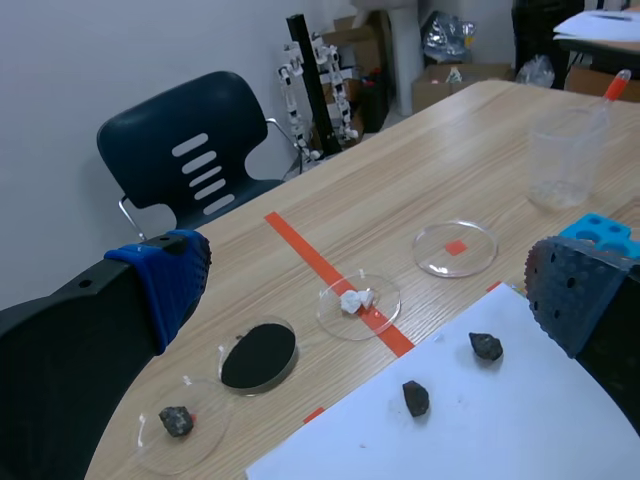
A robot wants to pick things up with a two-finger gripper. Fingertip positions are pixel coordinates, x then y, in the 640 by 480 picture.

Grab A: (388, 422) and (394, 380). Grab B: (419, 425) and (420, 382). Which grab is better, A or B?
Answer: B

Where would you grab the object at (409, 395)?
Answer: [[393, 405], [442, 398]]

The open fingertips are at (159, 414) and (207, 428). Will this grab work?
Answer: Yes

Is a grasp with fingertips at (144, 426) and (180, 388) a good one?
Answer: No

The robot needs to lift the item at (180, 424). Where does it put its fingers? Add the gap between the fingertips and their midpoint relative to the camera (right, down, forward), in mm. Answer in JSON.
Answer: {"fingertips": [[162, 445], [200, 405]], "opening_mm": 45, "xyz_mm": [-131, 165, 361]}

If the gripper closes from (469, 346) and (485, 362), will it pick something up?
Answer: No

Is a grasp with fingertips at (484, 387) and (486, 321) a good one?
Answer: Yes

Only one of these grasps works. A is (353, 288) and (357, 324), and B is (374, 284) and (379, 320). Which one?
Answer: A

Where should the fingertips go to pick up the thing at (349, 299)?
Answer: [[334, 301], [381, 306]]

